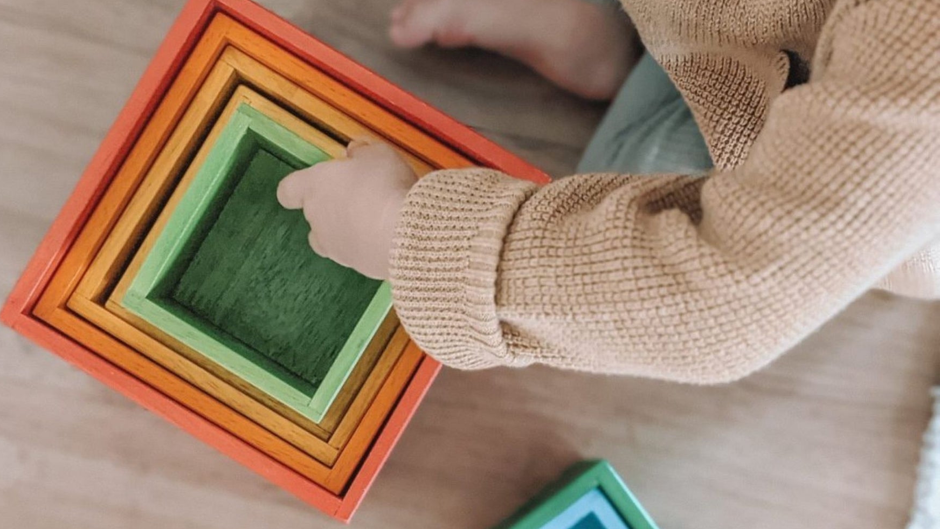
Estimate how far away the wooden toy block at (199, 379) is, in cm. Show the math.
Opposite edges: (86, 223), (381, 400)
Real span ≈ 19.3 cm
Span in the image = √((381 - 86)² + (400 - 223)²) = 344 px
Focal length ≈ 870 px
Depth = focal length × real span / span in the image = 870 × 19.3 / 344 = 48.8 cm
